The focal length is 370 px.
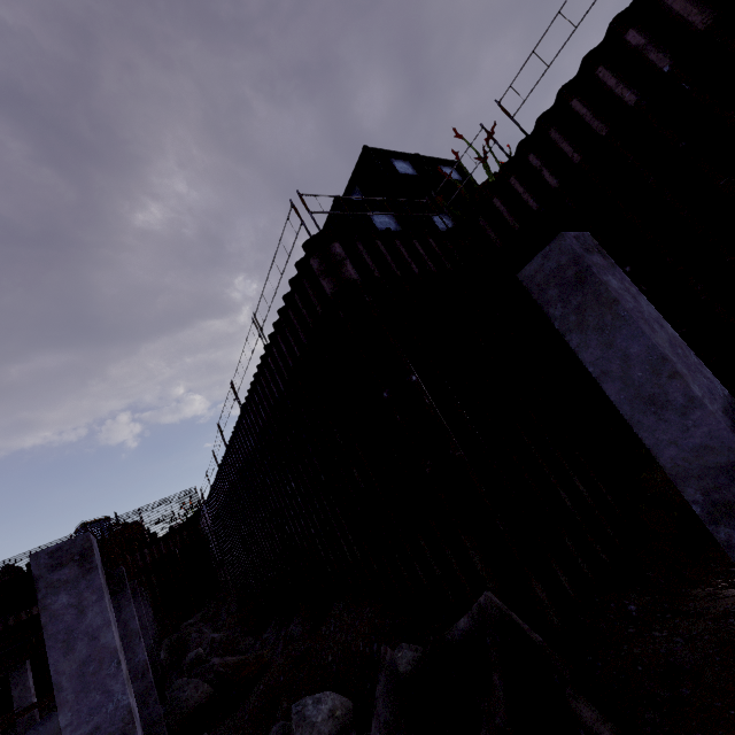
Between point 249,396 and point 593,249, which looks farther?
point 249,396

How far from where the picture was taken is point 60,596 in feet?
14.5

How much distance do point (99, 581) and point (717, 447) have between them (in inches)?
267

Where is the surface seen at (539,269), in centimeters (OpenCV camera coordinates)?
(179, -102, 383)

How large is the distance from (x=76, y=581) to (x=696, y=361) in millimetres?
7257

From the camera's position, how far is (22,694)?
16.5 m

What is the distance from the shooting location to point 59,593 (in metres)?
4.43

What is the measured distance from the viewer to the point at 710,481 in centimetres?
310

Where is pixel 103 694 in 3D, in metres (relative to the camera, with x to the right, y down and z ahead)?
(-2.99, 3.71, 4.18)

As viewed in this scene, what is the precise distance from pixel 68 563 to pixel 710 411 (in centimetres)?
705

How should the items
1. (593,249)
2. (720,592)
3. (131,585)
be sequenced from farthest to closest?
(131,585) > (720,592) > (593,249)

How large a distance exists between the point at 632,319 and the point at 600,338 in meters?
0.31

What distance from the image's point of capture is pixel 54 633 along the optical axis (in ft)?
14.0

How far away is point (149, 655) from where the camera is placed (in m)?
11.6

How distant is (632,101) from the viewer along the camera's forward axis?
576cm

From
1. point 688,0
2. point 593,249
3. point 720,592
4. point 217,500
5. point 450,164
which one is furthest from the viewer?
point 217,500

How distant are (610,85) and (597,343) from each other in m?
5.21

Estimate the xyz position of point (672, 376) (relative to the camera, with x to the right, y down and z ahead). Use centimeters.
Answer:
(261, 7, 315)

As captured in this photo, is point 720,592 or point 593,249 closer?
point 593,249

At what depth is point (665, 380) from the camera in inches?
126

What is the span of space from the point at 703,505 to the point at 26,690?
26313mm

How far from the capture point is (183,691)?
9.30m

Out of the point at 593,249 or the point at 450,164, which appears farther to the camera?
the point at 450,164
